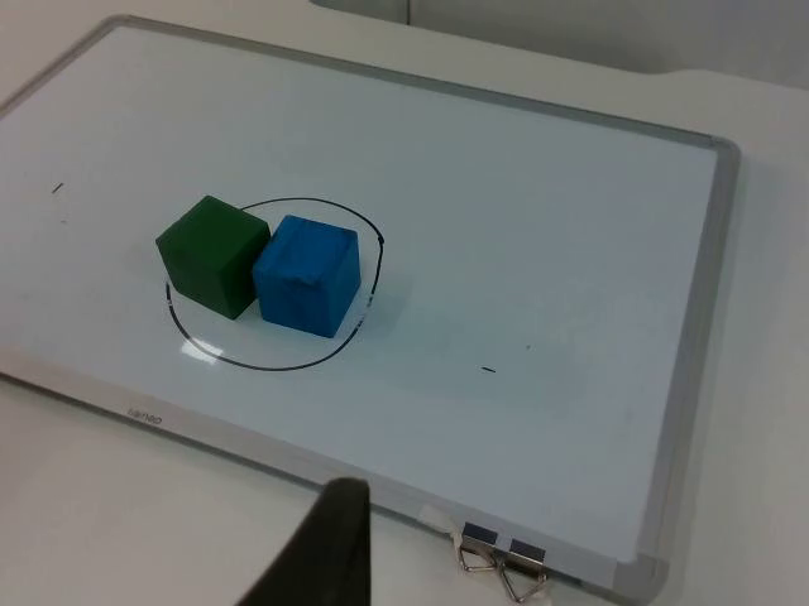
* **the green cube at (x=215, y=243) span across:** 0.058 m
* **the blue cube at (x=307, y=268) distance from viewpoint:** 0.451 m
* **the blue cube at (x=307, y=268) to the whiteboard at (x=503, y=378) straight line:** 0.134 m
